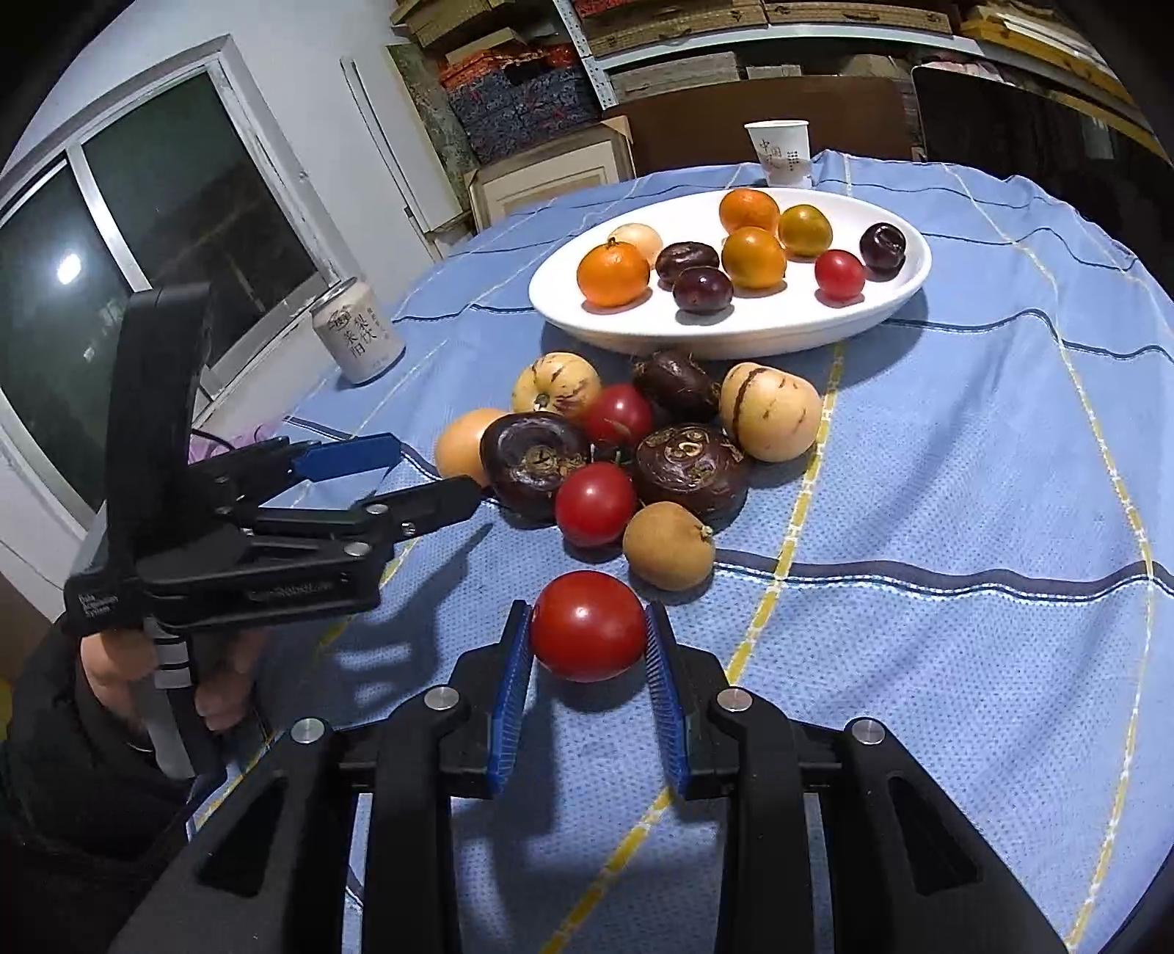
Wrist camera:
The red tomato: how wide? Use a full sentence. -> To fit around the red tomato, the fingers should spread 1.2 inches.
I want to know how far the red tomato near (588, 626) is from the white drink can near (358, 332). Use a full sentence. -> Going straight from the red tomato to the white drink can covers 13.9 inches.
Nearer to camera: the white oval plate, or the white drink can? Use a full sentence. -> Comparing the white oval plate and the white drink can, the smaller distance from the camera belongs to the white oval plate.
So which is further, the paper cup or the red tomato? Use a full sentence. -> As for the paper cup and the red tomato, the farther away is the paper cup.
